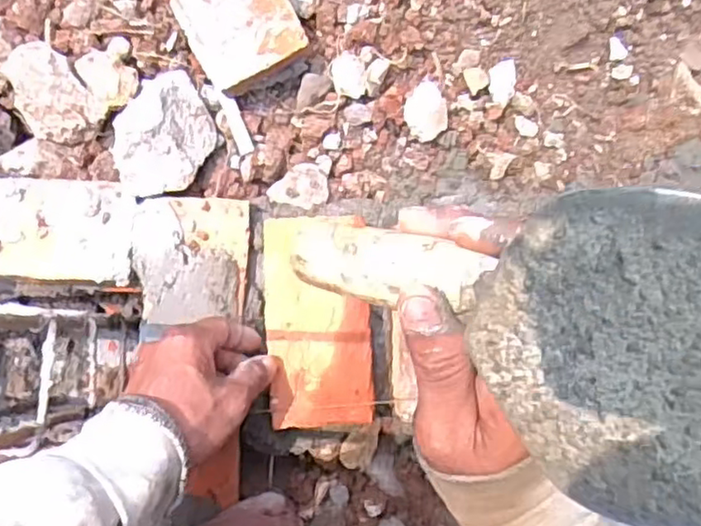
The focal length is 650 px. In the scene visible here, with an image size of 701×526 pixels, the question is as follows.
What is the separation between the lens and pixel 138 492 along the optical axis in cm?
33.5

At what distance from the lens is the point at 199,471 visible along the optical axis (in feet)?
1.591

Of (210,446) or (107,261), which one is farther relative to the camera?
(107,261)

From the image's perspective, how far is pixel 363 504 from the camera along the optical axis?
51.9 centimetres

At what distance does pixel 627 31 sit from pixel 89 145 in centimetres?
45.9

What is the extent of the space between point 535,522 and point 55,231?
40.3cm

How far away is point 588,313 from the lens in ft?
0.562

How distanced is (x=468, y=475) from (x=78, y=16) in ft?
1.487

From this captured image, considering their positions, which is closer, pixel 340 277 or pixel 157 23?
pixel 340 277

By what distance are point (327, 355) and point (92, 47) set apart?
0.980ft

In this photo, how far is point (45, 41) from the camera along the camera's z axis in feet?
1.668

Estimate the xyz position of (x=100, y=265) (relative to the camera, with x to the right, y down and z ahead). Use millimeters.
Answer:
(-190, 2, 494)

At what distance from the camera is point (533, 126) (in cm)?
54.9

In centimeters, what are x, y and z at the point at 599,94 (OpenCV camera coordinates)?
(21.2, -14.3, 55.4)

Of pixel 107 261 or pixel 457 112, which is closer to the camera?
pixel 107 261

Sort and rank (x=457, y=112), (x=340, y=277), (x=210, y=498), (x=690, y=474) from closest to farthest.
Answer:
(x=690, y=474) < (x=340, y=277) < (x=210, y=498) < (x=457, y=112)

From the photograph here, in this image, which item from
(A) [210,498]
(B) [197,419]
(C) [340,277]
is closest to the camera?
(C) [340,277]

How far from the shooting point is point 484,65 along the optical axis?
543mm

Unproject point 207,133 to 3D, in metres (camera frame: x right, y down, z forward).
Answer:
(-0.114, -0.103, 0.520)

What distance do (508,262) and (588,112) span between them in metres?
0.422

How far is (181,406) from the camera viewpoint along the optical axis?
1.253ft

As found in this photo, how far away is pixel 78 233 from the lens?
49.7 cm

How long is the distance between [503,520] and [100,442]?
21.2 cm
